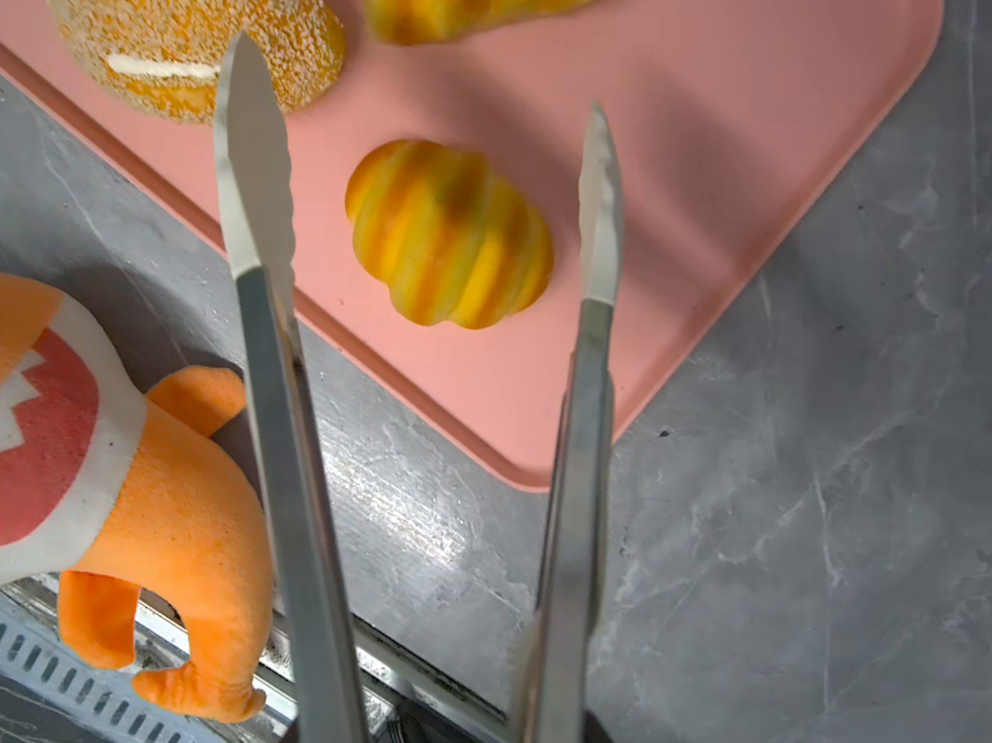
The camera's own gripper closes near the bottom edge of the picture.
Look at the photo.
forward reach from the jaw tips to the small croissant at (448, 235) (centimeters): 16
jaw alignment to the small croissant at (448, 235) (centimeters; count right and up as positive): 1, 5
